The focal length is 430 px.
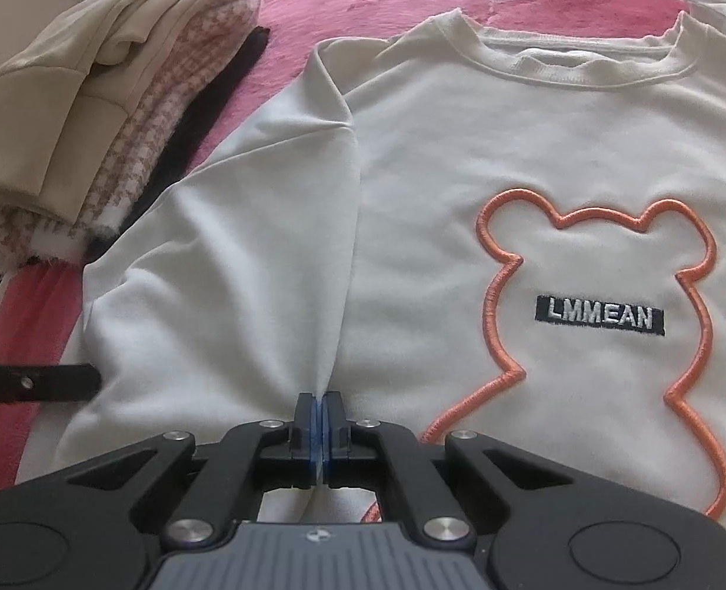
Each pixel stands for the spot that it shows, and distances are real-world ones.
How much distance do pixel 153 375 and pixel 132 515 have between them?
112 millimetres

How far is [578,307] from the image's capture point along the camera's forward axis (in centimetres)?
14.5

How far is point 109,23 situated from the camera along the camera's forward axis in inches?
8.51

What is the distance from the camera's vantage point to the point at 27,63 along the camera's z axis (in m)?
0.20

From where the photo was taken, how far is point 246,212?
0.21 m

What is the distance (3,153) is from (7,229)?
0.07 meters

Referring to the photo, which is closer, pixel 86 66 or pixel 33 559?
pixel 33 559

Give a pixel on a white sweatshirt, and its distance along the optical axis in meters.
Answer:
(440, 130), 0.215 meters

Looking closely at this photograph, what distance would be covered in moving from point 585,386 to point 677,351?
3.8cm

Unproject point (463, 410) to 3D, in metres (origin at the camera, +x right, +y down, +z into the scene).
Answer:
(0.034, 0.038, 0.140)

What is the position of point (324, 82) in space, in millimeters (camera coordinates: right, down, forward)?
(-22, -132, 251)

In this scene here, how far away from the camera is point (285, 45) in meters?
0.34

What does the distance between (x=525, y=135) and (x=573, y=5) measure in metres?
0.17

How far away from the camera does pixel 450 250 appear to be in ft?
0.57

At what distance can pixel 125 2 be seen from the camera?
0.732 ft

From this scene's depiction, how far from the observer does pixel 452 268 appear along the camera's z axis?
170mm

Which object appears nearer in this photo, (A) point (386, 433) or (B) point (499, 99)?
(A) point (386, 433)

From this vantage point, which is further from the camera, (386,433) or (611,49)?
(611,49)
